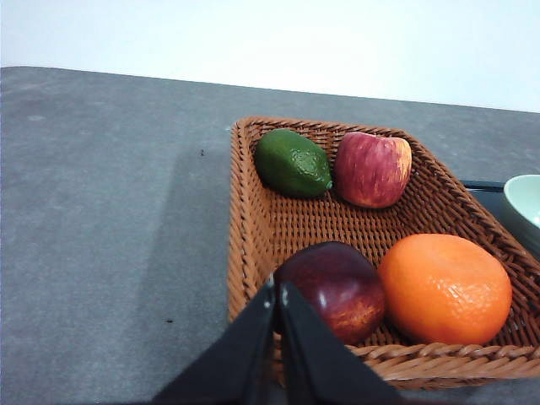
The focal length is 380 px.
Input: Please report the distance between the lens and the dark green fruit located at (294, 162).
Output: 34.9 cm
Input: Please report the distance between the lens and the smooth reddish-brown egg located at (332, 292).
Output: 19.9 cm
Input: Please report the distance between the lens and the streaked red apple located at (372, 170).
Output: 33.7 cm
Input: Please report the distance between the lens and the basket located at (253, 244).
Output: 23.2 cm
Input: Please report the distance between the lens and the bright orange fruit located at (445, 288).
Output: 21.3 cm
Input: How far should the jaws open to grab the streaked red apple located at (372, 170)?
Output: 6.8 cm
